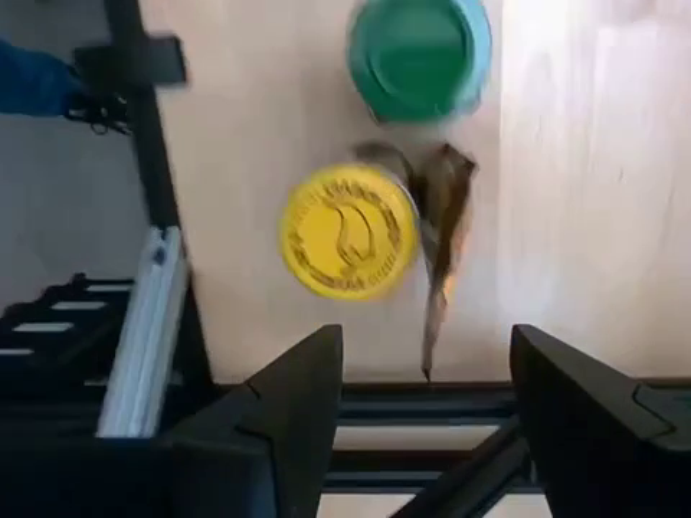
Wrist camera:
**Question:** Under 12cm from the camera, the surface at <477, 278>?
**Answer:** No.

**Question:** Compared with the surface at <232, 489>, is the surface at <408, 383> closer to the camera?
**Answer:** No.

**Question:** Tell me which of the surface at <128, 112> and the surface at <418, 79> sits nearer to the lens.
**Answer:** surface at <418, 79>

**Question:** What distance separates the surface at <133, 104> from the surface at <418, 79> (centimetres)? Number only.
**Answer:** 18.8

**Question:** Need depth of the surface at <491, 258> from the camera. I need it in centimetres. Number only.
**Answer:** 26.7

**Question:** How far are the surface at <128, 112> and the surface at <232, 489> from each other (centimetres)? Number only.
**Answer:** 27.1

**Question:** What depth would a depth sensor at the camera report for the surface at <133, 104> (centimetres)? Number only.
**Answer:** 26.8

